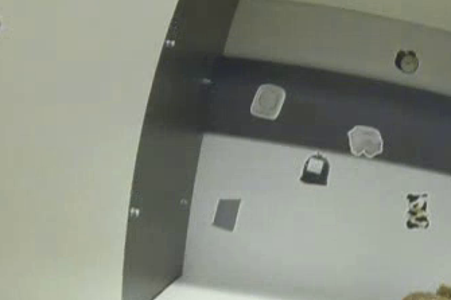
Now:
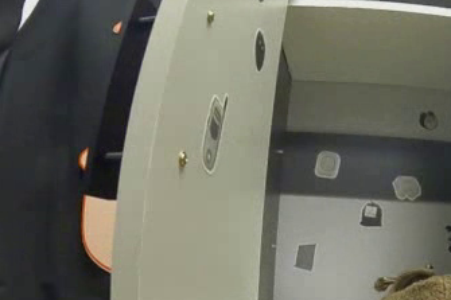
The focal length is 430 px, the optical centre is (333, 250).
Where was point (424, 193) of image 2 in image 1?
[386, 150]
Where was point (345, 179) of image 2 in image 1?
[288, 122]
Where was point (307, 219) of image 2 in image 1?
[234, 168]
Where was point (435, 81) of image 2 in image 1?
[423, 14]
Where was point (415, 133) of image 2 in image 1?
[388, 76]
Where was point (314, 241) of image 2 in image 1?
[239, 196]
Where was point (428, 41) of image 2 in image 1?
out of view
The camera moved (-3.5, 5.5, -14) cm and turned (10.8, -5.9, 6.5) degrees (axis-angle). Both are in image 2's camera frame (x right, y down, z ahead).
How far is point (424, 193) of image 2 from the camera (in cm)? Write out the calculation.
In image 1: (386, 150)
Lens distortion: too large to triangulate
Estimated depth ~ 69.6 cm
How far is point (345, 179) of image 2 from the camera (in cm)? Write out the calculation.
In image 1: (288, 122)
Lens distortion: too large to triangulate
Estimated depth ~ 69.6 cm
